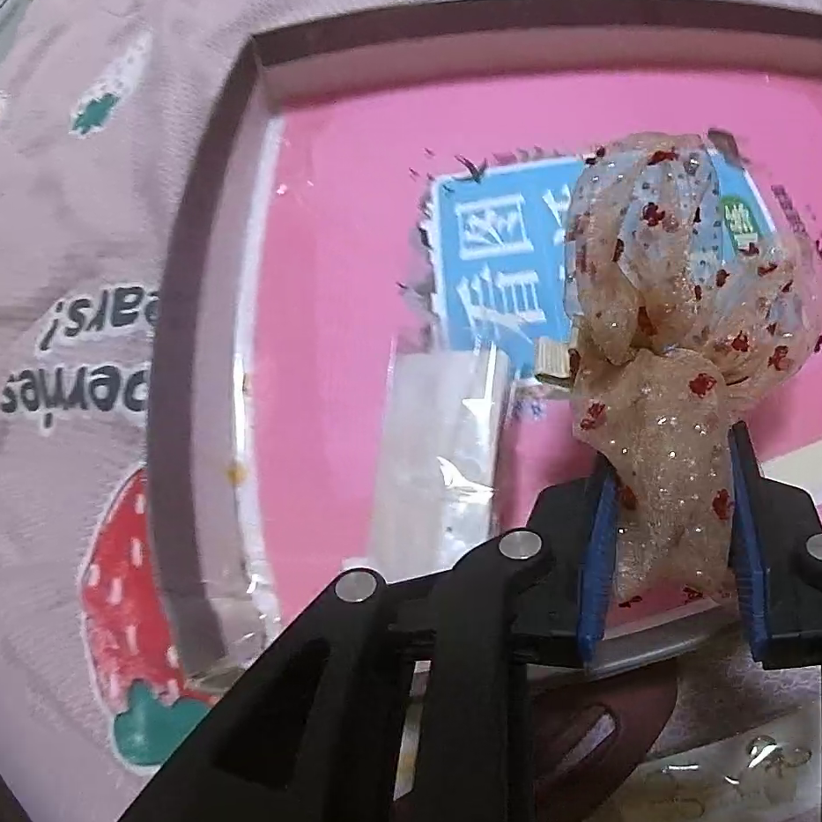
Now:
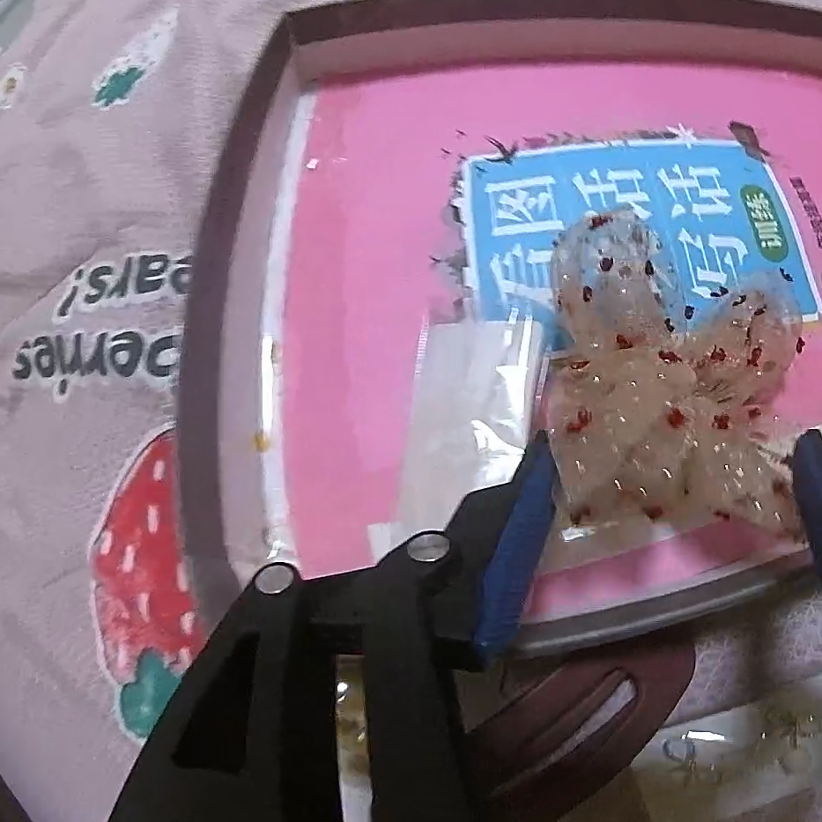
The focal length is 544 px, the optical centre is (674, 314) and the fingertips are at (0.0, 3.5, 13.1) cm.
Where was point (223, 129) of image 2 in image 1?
[193, 156]
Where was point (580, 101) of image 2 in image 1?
[552, 114]
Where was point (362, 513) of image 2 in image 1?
[336, 547]
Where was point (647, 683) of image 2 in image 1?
[628, 717]
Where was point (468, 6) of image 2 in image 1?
[438, 20]
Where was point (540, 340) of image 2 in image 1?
[506, 369]
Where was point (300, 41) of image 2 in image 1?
[267, 63]
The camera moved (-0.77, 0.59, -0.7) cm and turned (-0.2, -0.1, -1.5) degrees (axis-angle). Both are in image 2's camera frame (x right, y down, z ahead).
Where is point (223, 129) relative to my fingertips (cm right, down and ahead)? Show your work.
In image 1: (193, 156)
Lens distortion: too large to triangulate
Estimated depth ≈ 15.2 cm
Right of the camera ≈ -18.1 cm
Down from the camera ≈ -7.4 cm
From the fingertips = (right, down, depth) - fingertips = (-18.1, -7.4, 15.2) - (0.0, 3.5, 13.1) = (-18.1, -10.9, 2.1) cm
If I closed now, would that point be between the fingertips? no
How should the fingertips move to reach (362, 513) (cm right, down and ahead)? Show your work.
In image 1: (336, 547)
Lens distortion: too large to triangulate
Estimated depth ≈ 12.7 cm
Right of the camera ≈ -8.7 cm
Down from the camera ≈ 5.6 cm
From the fingertips = (right, down, depth) - fingertips = (-8.7, 5.6, 12.7) - (0.0, 3.5, 13.1) = (-8.7, 2.1, -0.4) cm
If I closed now, would that point be between the fingertips? no
